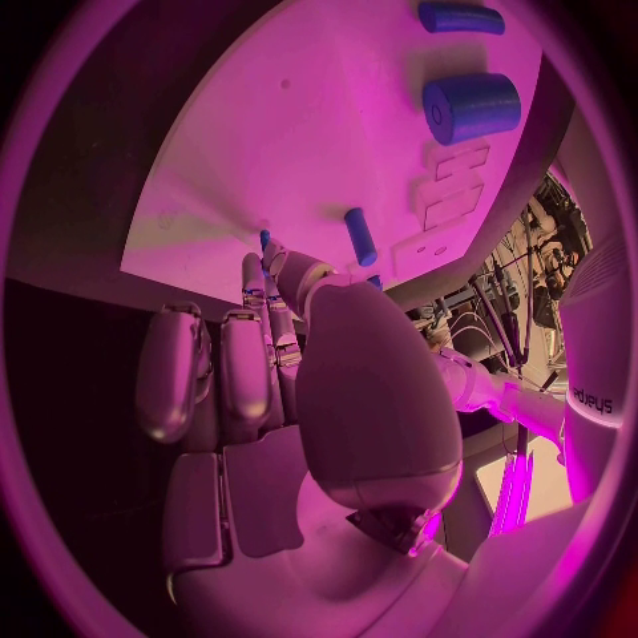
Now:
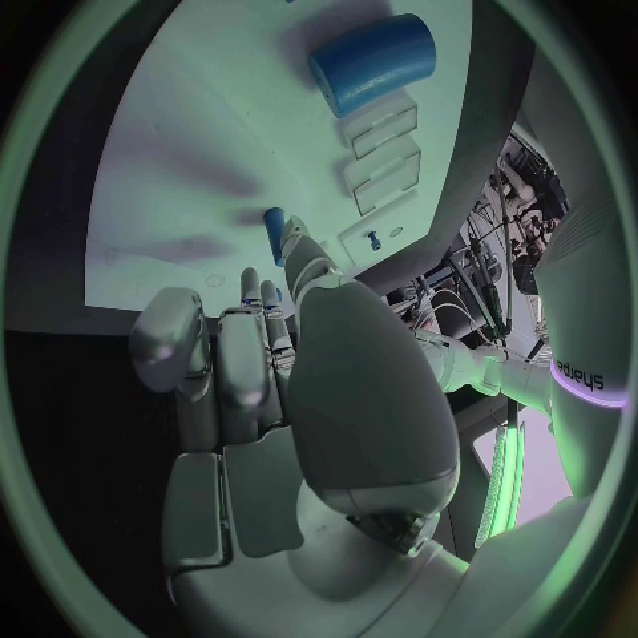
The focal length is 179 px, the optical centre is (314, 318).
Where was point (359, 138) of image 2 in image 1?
[443, 164]
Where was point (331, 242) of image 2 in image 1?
[384, 251]
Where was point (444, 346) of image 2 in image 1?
[466, 366]
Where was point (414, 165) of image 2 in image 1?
[475, 195]
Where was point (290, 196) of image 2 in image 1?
[371, 200]
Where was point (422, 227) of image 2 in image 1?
[460, 250]
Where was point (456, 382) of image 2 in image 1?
[474, 403]
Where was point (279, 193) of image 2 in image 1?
[364, 195]
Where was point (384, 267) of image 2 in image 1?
[418, 283]
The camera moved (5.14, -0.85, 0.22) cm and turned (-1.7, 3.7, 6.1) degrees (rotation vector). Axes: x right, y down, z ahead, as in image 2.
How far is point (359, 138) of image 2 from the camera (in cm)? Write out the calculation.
Match in image 1: (443, 164)
Lens distortion: too large to triangulate
Depth ≈ 10.0 cm
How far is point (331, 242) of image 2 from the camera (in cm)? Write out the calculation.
Match in image 1: (384, 251)
Lens distortion: too large to triangulate
Depth ≈ 22.8 cm
